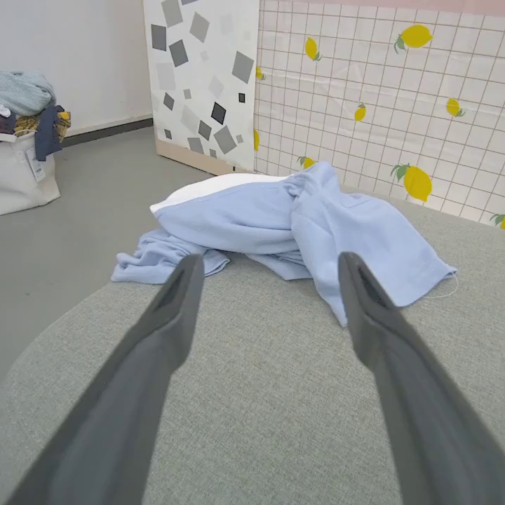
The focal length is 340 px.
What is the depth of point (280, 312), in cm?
29.7
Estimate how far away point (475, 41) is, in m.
0.75
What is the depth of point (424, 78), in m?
0.84
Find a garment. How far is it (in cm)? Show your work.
Position in the image: (288, 221)
Opposite edges: (156, 209), (450, 266)
Size in pixels = sqrt((450 - 156)^2 + (266 - 209)^2) = 299 px
Actual size: about 30.6 cm
Depth = focal length * actual size / size in pixels = 340 * 30.6 / 299 = 34.8 cm
